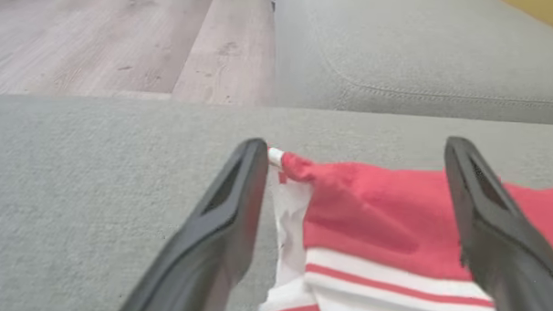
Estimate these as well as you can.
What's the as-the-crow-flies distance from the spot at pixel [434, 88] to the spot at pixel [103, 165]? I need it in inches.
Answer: 15.3
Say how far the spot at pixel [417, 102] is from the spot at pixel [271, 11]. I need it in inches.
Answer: 60.1
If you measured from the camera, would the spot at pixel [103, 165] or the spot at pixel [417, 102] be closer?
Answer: spot at pixel [103, 165]
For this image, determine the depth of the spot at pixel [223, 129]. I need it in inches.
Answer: 13.1
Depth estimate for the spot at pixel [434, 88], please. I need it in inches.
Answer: 20.6
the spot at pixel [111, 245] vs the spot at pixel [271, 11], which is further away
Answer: spot at pixel [271, 11]
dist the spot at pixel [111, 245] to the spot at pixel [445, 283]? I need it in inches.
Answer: 5.9
